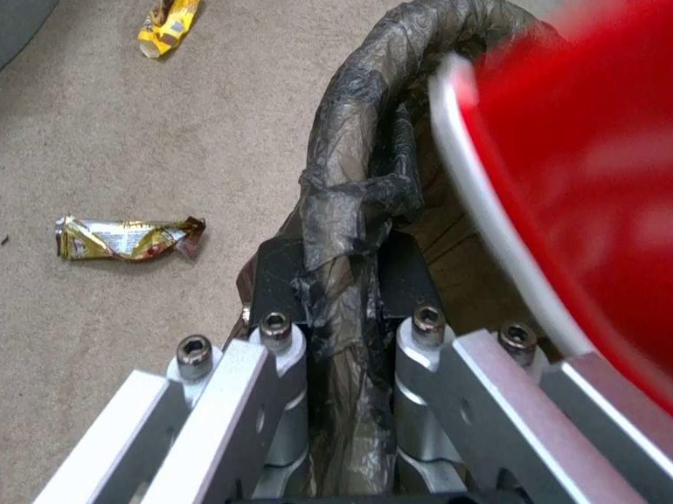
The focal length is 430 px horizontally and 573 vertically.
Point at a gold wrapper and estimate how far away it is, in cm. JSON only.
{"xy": [133, 241], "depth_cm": 55.2}
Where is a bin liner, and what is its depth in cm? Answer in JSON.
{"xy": [375, 99], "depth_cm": 13.5}
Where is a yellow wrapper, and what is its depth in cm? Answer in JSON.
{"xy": [168, 20], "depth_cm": 81.4}
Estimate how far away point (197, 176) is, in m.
0.650
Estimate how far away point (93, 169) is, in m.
0.631
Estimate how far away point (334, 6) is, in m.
0.952
